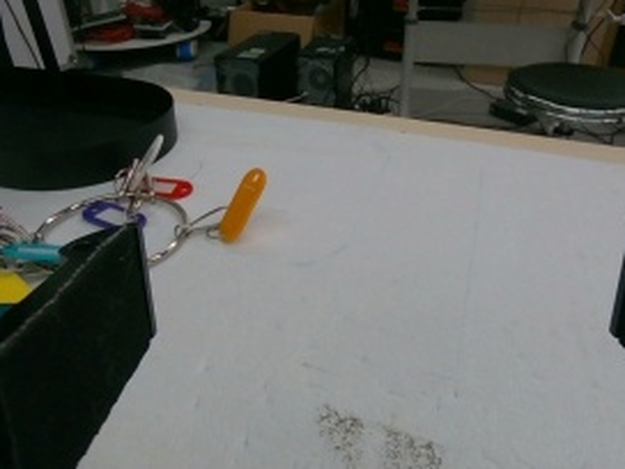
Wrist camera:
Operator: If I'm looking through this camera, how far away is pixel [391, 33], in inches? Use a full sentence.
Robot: The camera is separated from pixel [391, 33] by 99.3 inches.
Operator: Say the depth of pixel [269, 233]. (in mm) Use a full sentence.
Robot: Pixel [269, 233] sits 309 millimeters from the camera.
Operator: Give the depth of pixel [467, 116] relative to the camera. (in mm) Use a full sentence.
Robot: The distance from the camera to pixel [467, 116] is 2158 millimeters.
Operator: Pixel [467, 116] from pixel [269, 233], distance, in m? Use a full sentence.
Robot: In the real scene, pixel [467, 116] and pixel [269, 233] are separated by 2.047 meters, point to point.
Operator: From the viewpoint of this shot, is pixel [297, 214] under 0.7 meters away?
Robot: yes
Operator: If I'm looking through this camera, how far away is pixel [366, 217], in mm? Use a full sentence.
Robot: The range from the camera to pixel [366, 217] is 322 millimeters.
